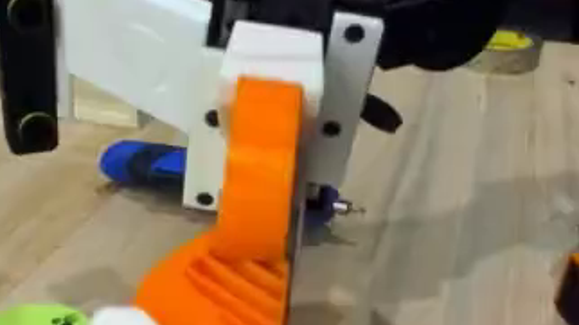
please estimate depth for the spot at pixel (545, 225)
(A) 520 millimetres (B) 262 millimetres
(A)
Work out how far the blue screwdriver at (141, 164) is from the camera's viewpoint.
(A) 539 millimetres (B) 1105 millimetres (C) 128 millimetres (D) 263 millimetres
(A)
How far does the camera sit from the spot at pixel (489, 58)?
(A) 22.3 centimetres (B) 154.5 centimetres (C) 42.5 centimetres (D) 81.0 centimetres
(D)
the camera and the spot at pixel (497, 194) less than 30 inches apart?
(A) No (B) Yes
(B)
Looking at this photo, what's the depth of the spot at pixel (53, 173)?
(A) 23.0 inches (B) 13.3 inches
(A)
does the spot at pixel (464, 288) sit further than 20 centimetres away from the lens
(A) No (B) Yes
(B)
